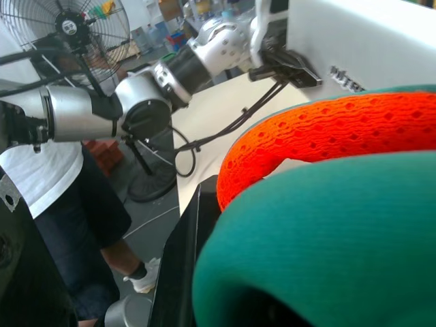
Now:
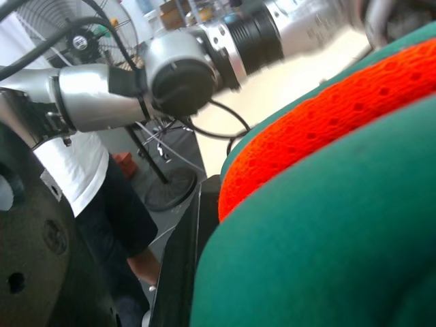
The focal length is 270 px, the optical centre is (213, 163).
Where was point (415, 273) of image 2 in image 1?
on the gripper
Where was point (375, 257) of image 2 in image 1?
on the gripper
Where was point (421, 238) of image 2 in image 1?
on the gripper
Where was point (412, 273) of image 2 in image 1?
on the gripper
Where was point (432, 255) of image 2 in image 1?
on the gripper
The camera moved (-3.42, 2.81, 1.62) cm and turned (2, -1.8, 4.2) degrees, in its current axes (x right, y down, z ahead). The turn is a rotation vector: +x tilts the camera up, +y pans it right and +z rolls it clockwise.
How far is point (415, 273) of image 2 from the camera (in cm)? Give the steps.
In image 1: it moves with the camera, so can't triangulate
Estimated depth ≈ 4.7 cm
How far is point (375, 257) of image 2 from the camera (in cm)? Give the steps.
In image 1: it moves with the camera, so can't triangulate
Estimated depth ≈ 4.6 cm
